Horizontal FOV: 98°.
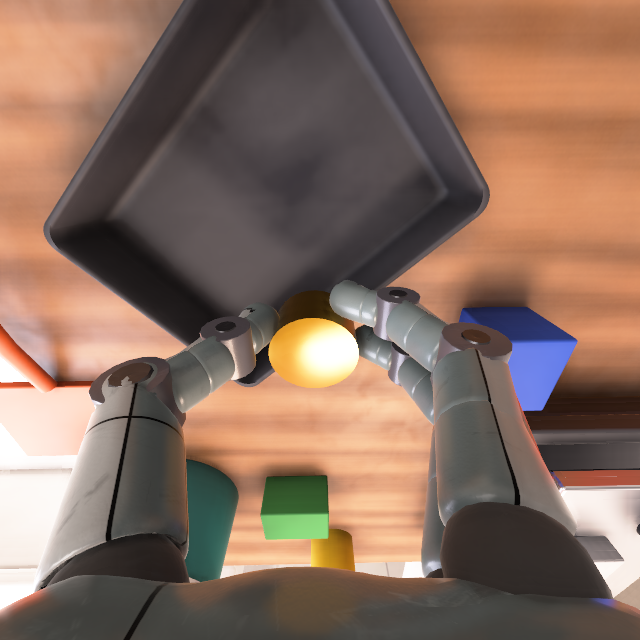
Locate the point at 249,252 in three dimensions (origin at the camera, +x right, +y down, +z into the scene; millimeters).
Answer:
(-47, -45, 183)

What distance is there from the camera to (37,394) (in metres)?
0.235

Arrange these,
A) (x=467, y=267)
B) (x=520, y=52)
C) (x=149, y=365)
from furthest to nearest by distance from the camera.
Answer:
(x=467, y=267) → (x=520, y=52) → (x=149, y=365)

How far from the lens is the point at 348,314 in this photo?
0.112 m

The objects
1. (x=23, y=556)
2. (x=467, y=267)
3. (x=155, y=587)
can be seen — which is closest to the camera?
(x=155, y=587)

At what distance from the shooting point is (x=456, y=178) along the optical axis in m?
0.144

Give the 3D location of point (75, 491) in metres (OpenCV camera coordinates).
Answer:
(-0.045, 0.032, 0.051)

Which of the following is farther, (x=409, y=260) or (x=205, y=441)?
(x=205, y=441)

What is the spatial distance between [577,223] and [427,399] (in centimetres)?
18.1

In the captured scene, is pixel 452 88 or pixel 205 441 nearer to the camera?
pixel 452 88

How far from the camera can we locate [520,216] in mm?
178

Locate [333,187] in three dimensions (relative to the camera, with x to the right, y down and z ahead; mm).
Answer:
(8, -79, 165)

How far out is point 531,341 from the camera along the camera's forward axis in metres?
0.167

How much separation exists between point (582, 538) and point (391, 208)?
1.006 ft

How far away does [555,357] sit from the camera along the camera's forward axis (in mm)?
173

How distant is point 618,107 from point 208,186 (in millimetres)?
233

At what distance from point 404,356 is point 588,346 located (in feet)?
0.730

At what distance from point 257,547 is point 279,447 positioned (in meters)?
0.216

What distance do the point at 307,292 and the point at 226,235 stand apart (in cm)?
8.2

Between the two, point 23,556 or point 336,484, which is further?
point 23,556

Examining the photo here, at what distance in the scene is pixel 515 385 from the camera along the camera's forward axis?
0.183m

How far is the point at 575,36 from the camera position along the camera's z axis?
13.7cm

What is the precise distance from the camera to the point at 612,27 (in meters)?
0.136
